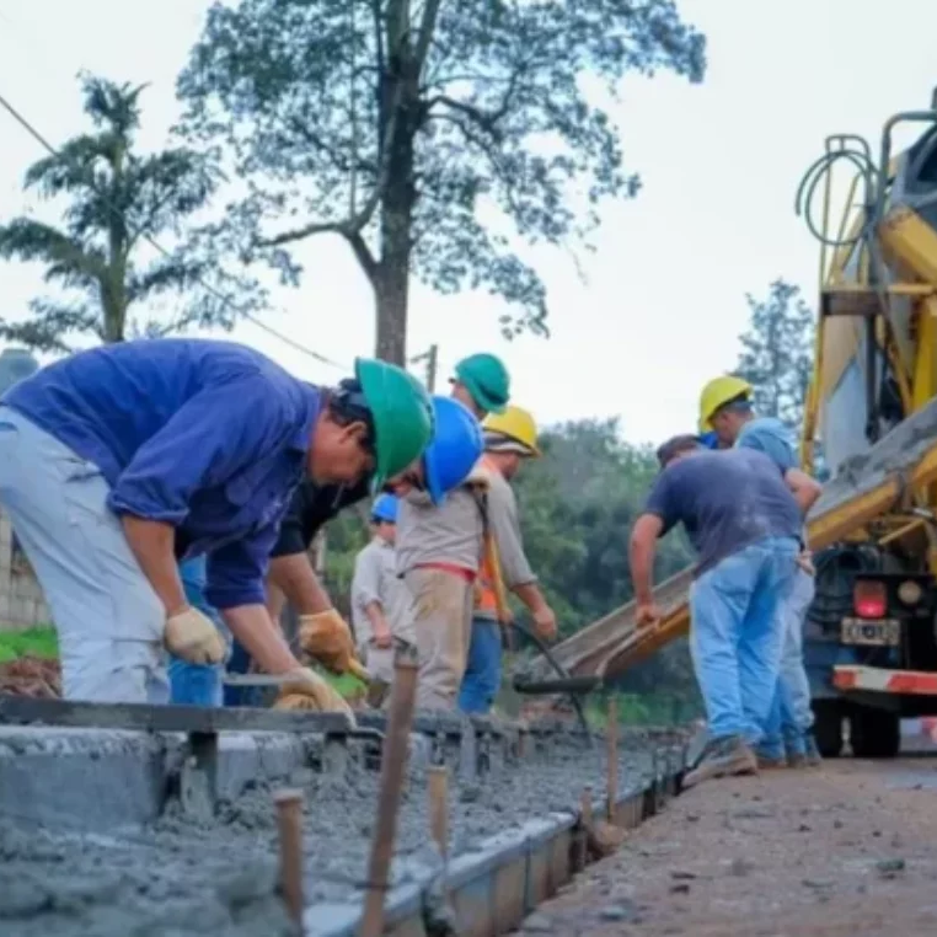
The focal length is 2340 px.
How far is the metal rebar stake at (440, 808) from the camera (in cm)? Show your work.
Endpoints: (439, 765), (441, 861)
Actual size ≈ 16.7 cm
Size in pixels = √((441 − 439)² + (861 − 765)²) = 96 px
Distance from the camera = focal length × actual size ÷ size in pixels = 2340 × 16.7 ÷ 96 = 407.1 cm
